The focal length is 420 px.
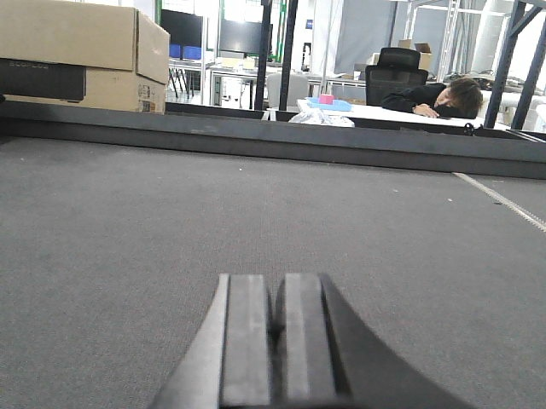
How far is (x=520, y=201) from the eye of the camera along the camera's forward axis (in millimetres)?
779

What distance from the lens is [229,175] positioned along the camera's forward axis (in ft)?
2.578

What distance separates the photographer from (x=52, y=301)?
38.3 cm

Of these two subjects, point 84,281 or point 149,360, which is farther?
point 84,281

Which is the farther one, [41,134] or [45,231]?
[41,134]

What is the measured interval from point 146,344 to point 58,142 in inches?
27.64

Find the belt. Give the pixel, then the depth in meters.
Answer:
(171, 221), 0.567 meters

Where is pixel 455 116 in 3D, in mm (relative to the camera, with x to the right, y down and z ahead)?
(975, -396, 2263)

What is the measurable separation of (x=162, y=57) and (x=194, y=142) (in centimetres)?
28.4

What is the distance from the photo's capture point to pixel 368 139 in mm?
915

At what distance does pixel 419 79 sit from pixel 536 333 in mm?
2777

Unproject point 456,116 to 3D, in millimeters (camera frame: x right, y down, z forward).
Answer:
(984, -396, 2261)

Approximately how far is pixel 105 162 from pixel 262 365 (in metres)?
0.782

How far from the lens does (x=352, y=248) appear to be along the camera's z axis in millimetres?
535

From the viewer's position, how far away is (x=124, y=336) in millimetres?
344

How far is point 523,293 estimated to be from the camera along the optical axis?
18.28 inches

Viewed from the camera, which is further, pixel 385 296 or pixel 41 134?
pixel 41 134

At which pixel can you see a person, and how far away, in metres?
(435, 97), 2.359 metres

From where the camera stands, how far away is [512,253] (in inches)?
22.16
